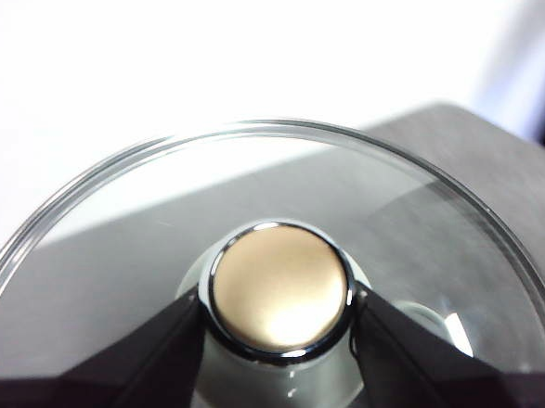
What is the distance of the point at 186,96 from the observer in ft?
2.10

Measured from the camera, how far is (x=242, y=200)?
72.9cm

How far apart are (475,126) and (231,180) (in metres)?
0.56

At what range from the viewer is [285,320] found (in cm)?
10.3

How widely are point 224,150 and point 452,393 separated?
28.05 inches

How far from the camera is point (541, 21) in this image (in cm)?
103.9

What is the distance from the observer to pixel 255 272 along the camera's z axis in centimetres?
11.2

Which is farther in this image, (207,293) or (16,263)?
(16,263)

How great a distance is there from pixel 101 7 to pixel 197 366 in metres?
0.51

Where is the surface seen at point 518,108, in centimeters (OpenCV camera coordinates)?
(71.5, -27.7, 122.7)

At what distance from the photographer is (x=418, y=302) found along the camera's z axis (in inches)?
22.77

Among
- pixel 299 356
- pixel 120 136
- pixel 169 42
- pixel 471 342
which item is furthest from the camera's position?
pixel 120 136

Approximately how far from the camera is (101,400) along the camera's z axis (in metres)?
0.07

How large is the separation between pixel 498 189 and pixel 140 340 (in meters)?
0.81

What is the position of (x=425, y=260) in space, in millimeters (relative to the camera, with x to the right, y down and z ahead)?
(232, 85, 637)

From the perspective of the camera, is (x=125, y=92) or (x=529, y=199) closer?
(x=125, y=92)

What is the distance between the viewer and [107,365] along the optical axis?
8.3 centimetres

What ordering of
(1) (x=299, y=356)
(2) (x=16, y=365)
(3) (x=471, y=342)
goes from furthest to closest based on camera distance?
(3) (x=471, y=342), (2) (x=16, y=365), (1) (x=299, y=356)

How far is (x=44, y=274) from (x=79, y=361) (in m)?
0.16

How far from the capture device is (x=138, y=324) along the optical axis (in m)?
0.54

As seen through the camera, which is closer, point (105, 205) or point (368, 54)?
point (105, 205)

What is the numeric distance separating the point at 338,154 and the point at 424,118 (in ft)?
0.85

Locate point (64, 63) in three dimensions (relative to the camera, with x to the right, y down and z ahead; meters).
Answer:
(-0.253, -0.171, 0.521)
